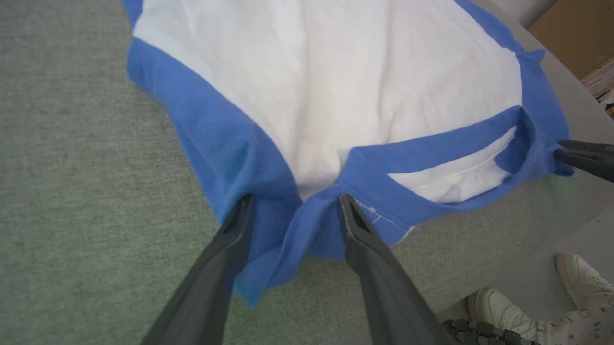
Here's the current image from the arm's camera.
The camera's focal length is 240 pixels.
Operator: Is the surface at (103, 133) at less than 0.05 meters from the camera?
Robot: nope
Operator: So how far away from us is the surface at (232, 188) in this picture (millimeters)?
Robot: roughly 90 millimeters
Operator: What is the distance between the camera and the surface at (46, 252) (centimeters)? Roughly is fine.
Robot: roughly 9 centimeters
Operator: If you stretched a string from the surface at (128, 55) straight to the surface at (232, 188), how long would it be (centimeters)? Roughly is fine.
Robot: roughly 8 centimeters
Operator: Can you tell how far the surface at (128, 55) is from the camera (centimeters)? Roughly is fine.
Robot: roughly 10 centimeters
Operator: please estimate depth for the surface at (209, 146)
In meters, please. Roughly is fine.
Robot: roughly 0.09 meters
